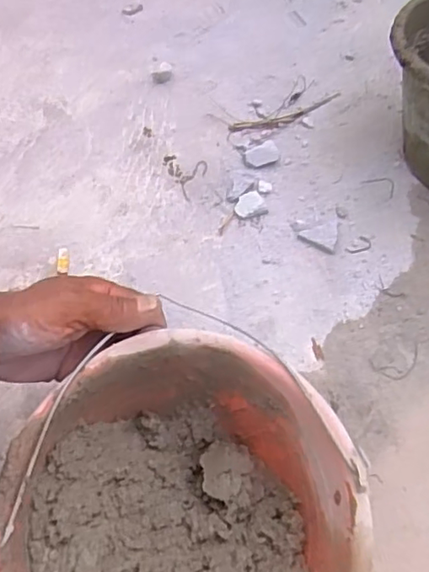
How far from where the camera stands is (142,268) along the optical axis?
2.099ft

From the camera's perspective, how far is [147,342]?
43.6cm

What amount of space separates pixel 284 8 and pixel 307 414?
2.224 ft

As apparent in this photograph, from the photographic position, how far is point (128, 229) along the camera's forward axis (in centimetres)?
66.4

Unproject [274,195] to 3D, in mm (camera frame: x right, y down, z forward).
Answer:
(71, -108, 698)

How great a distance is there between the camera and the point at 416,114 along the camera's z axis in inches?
25.28

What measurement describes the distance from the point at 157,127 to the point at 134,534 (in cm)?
49.8

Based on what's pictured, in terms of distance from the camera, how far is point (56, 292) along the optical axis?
16.08 inches

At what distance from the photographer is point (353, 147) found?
29.64 inches

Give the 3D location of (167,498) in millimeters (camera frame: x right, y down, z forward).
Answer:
(-36, 160, 452)

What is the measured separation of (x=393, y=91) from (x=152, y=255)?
425mm

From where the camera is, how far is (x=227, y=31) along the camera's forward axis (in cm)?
84.7

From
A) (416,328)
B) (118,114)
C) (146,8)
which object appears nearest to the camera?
(416,328)

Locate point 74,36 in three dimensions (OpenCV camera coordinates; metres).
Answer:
(-0.201, -0.358, 0.820)

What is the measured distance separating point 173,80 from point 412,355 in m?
0.463

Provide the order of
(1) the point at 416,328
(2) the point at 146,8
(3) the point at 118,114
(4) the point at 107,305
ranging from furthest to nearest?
(2) the point at 146,8
(3) the point at 118,114
(1) the point at 416,328
(4) the point at 107,305

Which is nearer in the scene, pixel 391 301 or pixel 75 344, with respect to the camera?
pixel 75 344

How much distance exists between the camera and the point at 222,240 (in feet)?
2.179

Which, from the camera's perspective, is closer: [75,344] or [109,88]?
[75,344]

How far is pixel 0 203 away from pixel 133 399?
0.322 metres

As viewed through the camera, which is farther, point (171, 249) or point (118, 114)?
point (118, 114)

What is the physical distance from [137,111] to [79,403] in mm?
447

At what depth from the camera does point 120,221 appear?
66.7 cm
